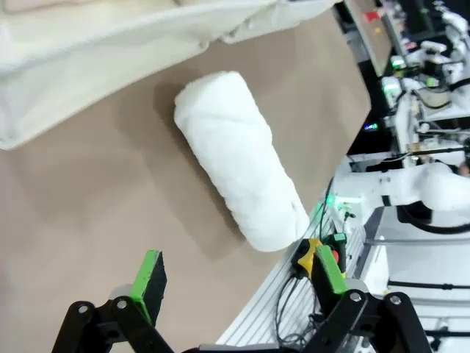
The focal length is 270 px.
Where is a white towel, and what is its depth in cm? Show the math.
Position in the image: (239, 181)
Edges: (210, 179), (273, 146)
Apparent span = √((273 − 210)² + (179 − 146)²) = 71 px
Real span ≈ 7.6 cm
Distance = focal length × real span ÷ apparent span = 270 × 7.6 ÷ 71 = 28.9 cm
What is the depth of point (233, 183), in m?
0.274
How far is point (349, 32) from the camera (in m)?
1.551
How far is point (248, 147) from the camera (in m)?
0.258
